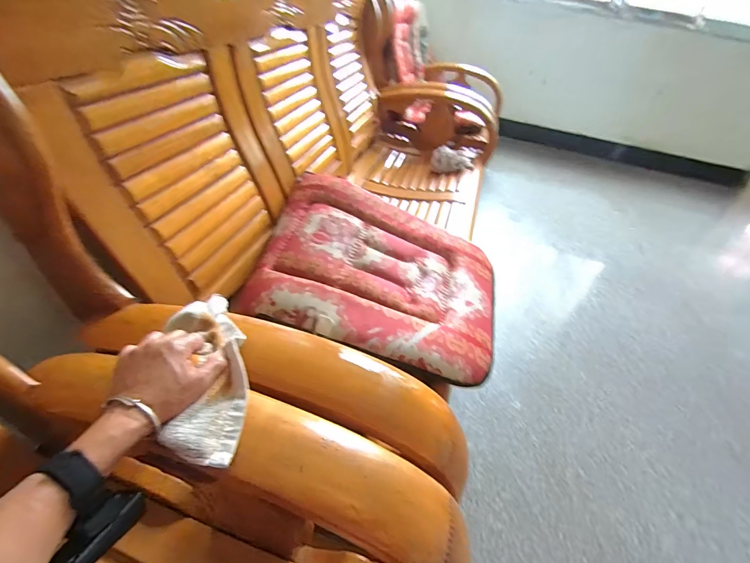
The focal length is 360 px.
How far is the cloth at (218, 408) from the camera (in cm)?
45.5
